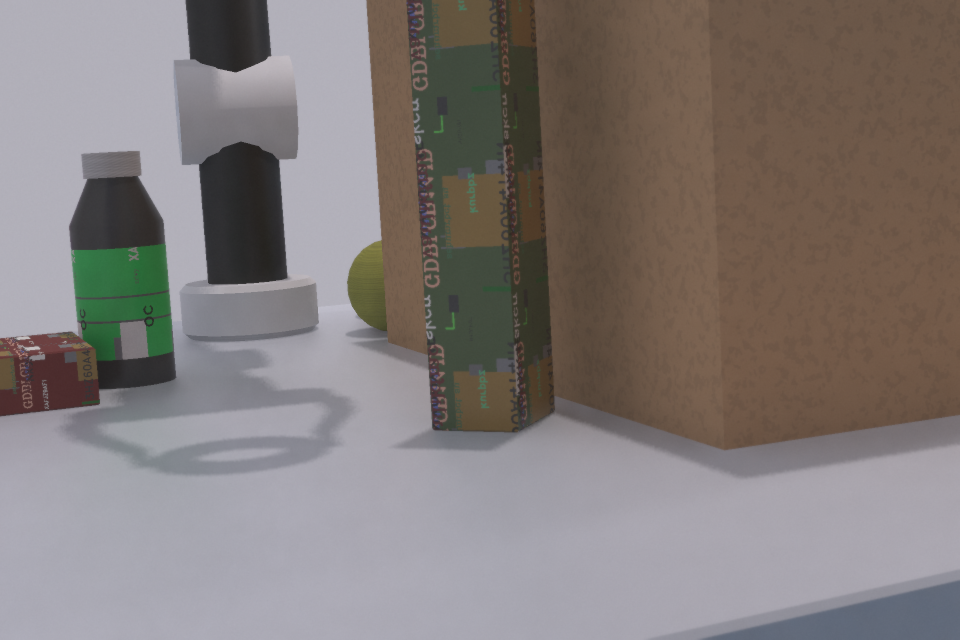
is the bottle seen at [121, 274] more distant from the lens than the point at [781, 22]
Yes.
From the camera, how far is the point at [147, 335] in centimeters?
75.1
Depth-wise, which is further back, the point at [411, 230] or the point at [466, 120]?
point at [411, 230]
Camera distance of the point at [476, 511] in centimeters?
45.4
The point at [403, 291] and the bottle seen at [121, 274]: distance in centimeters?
16.9
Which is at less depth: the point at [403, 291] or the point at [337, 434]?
point at [337, 434]
